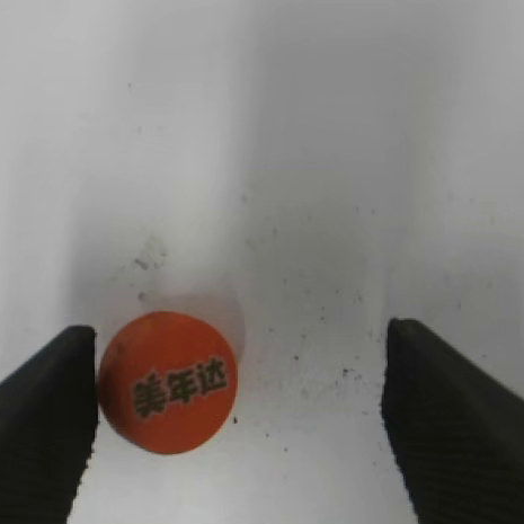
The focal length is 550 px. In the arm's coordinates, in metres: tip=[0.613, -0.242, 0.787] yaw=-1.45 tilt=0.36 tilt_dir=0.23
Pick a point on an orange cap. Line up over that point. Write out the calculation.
Orange cap: at (168, 374)
Where the gripper would land: (241, 365)
Offset right in the picture ~ -0.015 m
Offset up in the picture ~ 0.000 m
Picture right, in the arm's axes = (cos(yaw), sin(yaw)) = (cos(-1.45), sin(-1.45)) = (0.121, -0.993)
Picture up, in the arm's axes = (-sin(yaw), cos(yaw)) = (0.993, 0.121)
Move = offset right * picture right + offset up * picture up = -0.015 * (0.121, -0.993) + 0.000 * (0.993, 0.121) = (-0.002, 0.015) m
New position = tip + move = (0.613, -0.242) + (-0.002, 0.015) = (0.611, -0.227) m
Length of the move = sqrt((-0.002)**2 + 0.015**2) = 0.015 m
Lined up already (within 0.02 m)? 0.015 < 0.02, so yes
